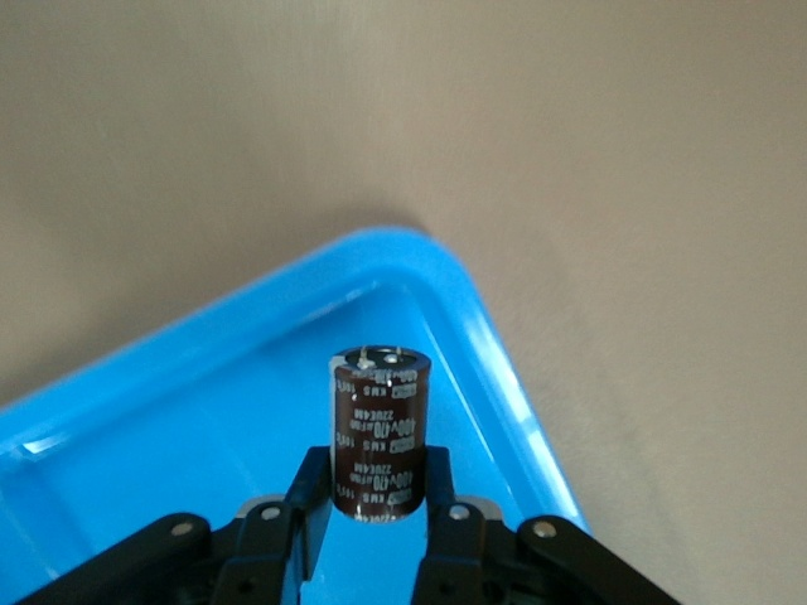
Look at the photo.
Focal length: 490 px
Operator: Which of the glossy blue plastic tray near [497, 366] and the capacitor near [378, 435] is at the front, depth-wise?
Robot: The closer one is the capacitor.
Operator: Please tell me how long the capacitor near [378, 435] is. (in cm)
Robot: 5.2 cm end to end.
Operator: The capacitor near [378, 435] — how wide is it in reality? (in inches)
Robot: Something like 1.1 in.
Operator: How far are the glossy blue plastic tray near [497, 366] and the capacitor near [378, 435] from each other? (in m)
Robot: Close to 0.066 m.
